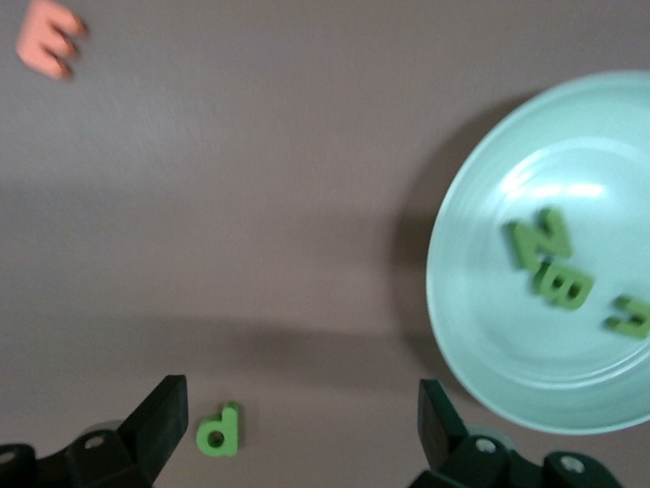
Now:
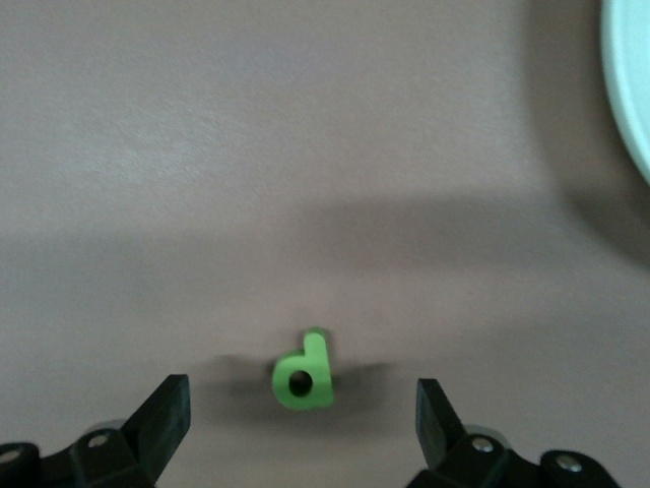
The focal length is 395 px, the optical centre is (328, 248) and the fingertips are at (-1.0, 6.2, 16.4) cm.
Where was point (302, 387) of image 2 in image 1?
[216, 441]
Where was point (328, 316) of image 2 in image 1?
[242, 395]
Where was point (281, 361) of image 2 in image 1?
[205, 423]
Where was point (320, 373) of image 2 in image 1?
[230, 434]
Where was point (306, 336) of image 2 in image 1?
[224, 408]
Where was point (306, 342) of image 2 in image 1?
[223, 412]
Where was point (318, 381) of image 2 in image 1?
[228, 439]
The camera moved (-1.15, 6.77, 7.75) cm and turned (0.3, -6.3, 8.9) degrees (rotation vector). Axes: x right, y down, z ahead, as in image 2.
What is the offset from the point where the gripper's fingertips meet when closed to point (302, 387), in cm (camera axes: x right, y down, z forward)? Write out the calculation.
In image 1: (216, 441)
Lens distortion: small
Without the rotation = (216, 441) rotated by (-0.3, 6.3, -8.9) degrees = (292, 451)
Disparity in y = 451 − 387 = 64 px
Pixels from centre = 451 − 248 = 203 px
Depth = (focal length × move down − pixels from centre × move ahead) / disparity = (395 × 6.77 − 203 × 7.75) / 64 = (2674.15 − 1573.25) / 64 = 1100.9 / 64 = 17.2 cm
Right of the camera = (x − centre x) × depth / focal length = (302 − 328) × 17.2 / 395 = -1.1 cm
Down from the camera = (y − centre y) × depth / focal length = (387 − 248) × 17.2 / 395 = 6.1 cm
Offset = (right, down, depth) − fingertips = (-1.1, 6.1, 17.2) − (-1.0, 6.2, 16.4) = (-0.1, -0.1, 0.8) cm
Would closing now pinch that exact spot? maybe
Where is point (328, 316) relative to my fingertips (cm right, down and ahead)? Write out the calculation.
In image 1: (242, 395)
Lens distortion: small
Without the rotation = (242, 395) rotated by (-0.3, 6.3, -8.9) degrees = (310, 403)
Disparity in y = 403 − 316 = 87 px
Pixels from centre = 403 − 248 = 155 px
Depth = (focal length × move down − pixels from centre × move ahead) / disparity = (395 × 6.77 − 155 × 7.75) / 87 = (2674.15 − 1201.25) / 87 = 1472.9 / 87 = 16.9 cm
Right of the camera = (x − centre x) × depth / focal length = (328 − 328) × 16.9 / 395 = 0.0 cm
Down from the camera = (y − centre y) × depth / focal length = (316 − 248) × 16.9 / 395 = 2.9 cm
Offset = (right, down, depth) − fingertips = (0.0, 2.9, 16.9) − (-1.0, 6.2, 16.4) = (1.0, -3.3, 0.5) cm
Would closing now pinch that exact spot? no
